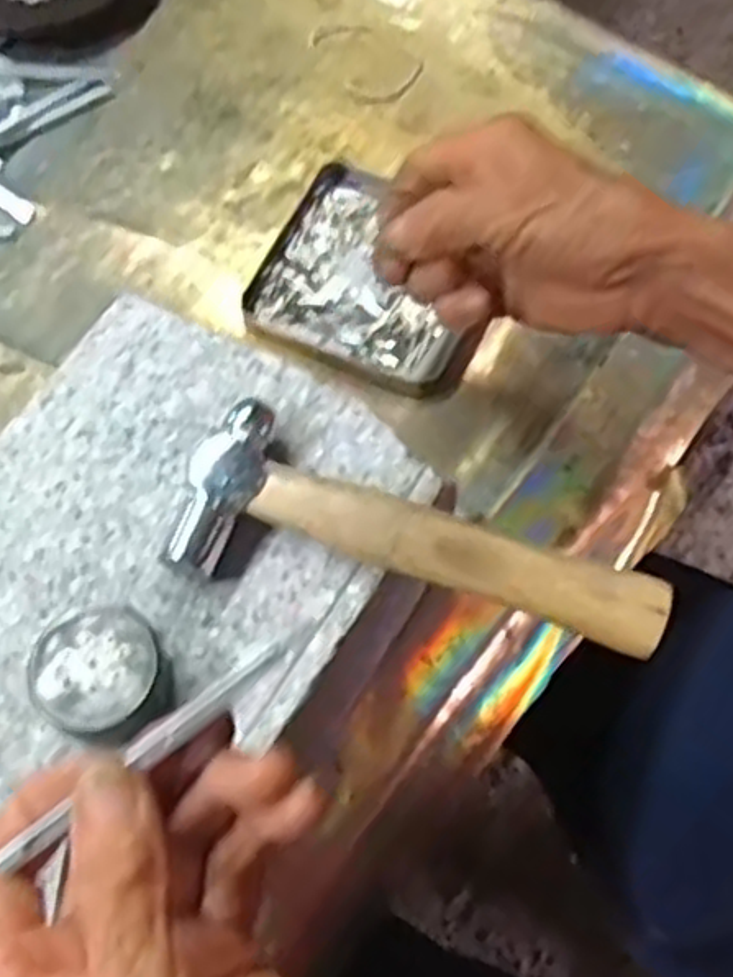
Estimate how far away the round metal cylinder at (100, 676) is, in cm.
30.3
